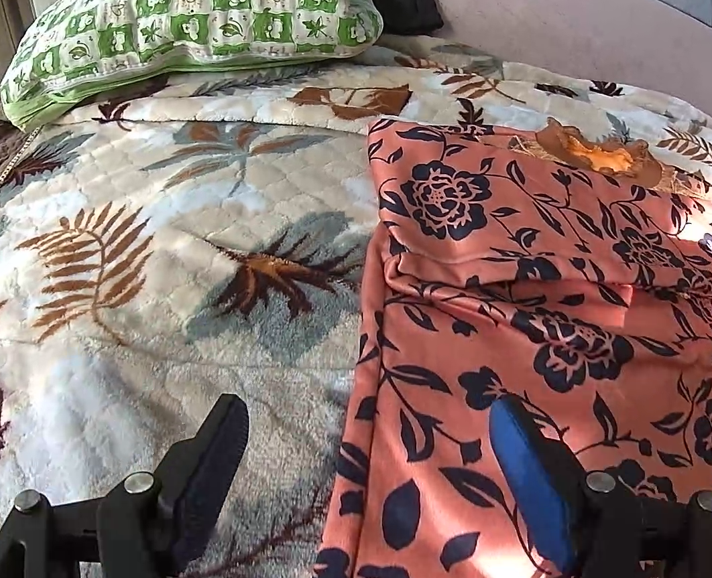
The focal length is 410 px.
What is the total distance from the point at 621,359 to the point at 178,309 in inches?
10.69

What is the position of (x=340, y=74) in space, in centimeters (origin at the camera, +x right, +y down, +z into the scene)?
(-2.1, -27.1, 46.8)

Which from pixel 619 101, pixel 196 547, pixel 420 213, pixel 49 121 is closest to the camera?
pixel 196 547

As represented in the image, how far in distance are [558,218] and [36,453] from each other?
388mm

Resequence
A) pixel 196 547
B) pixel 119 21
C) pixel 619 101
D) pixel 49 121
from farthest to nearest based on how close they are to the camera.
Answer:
1. pixel 619 101
2. pixel 49 121
3. pixel 119 21
4. pixel 196 547

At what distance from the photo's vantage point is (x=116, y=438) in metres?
0.18

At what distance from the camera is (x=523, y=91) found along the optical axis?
453mm

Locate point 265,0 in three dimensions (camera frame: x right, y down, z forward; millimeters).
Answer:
(-102, -320, 366)

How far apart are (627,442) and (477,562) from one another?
0.11 meters

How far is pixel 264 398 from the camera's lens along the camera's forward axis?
20.2 cm

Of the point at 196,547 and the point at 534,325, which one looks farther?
the point at 534,325

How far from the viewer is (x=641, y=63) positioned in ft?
1.51

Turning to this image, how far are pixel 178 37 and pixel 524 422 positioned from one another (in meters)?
0.49

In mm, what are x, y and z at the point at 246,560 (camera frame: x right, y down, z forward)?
(-50, 122, 152)

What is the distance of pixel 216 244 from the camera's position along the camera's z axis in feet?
0.91

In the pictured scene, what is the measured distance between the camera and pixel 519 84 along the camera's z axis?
46.3cm

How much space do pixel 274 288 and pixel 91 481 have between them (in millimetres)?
159

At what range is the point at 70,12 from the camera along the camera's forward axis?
327 mm

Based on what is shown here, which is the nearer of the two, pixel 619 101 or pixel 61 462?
pixel 61 462

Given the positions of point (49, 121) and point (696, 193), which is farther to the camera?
point (49, 121)

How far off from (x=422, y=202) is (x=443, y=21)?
371 millimetres

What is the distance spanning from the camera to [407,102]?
403 mm

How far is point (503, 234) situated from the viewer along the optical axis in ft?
0.89
